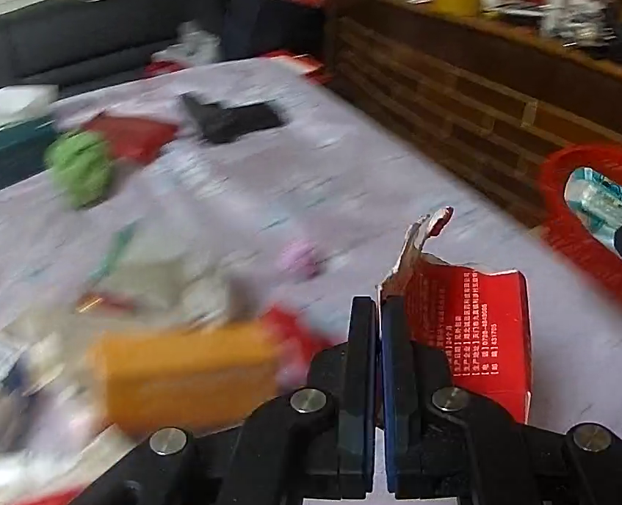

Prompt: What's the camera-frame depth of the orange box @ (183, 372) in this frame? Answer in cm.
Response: Maybe 21.0 centimeters.

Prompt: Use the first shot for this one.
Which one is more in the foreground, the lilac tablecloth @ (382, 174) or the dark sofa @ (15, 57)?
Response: The lilac tablecloth sits closer.

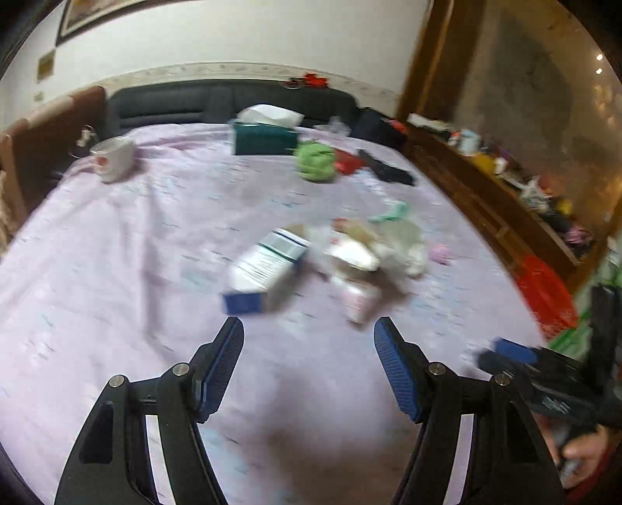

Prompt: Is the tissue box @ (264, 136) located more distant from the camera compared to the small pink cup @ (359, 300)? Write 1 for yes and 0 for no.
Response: 1

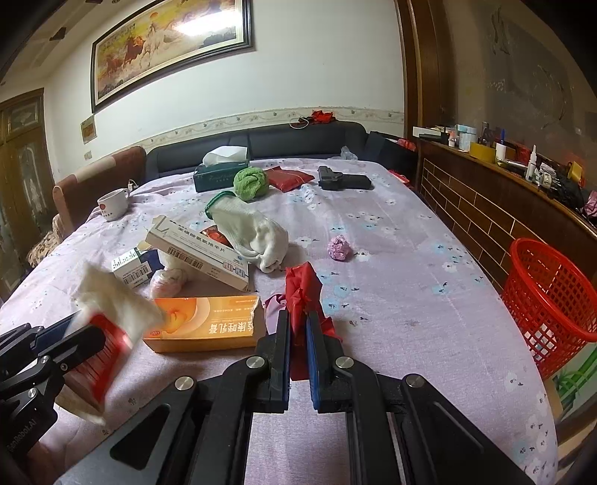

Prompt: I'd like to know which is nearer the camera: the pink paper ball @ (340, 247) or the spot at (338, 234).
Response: The pink paper ball @ (340, 247).

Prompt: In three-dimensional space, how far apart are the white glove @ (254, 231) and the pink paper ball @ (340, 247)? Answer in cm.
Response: Close to 9.6 centimeters.

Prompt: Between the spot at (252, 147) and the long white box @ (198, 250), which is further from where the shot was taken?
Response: The spot at (252, 147) sits farther back.

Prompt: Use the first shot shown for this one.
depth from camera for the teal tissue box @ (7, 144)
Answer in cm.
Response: Around 44.5 centimeters.

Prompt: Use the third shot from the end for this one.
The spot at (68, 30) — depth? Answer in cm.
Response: Close to 121.8 centimeters.

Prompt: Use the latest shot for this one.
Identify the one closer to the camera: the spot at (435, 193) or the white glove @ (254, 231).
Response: The closer one is the white glove @ (254, 231).

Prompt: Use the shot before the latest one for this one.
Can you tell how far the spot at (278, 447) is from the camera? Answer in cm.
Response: The depth is 12.7 centimeters.

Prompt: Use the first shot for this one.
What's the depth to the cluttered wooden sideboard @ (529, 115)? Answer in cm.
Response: Depth: 72.7 centimeters.

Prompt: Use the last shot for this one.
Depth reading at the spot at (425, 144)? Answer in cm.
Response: It's 96.0 centimeters away.

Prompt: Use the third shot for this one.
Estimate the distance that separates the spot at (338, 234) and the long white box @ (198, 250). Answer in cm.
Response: I'd say 18.8 centimeters.

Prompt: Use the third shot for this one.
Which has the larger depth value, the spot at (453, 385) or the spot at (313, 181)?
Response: The spot at (313, 181).

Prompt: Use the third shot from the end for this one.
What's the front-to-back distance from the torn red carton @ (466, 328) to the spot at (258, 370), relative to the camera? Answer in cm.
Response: The gap is 9.6 centimeters.

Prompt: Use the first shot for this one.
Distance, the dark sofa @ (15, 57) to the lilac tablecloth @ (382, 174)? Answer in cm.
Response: 139.5 centimeters or so.

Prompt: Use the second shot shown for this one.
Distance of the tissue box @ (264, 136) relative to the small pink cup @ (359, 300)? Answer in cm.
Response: approx 39.7 centimeters

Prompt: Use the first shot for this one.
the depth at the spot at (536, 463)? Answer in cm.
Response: About 6.5 centimeters.

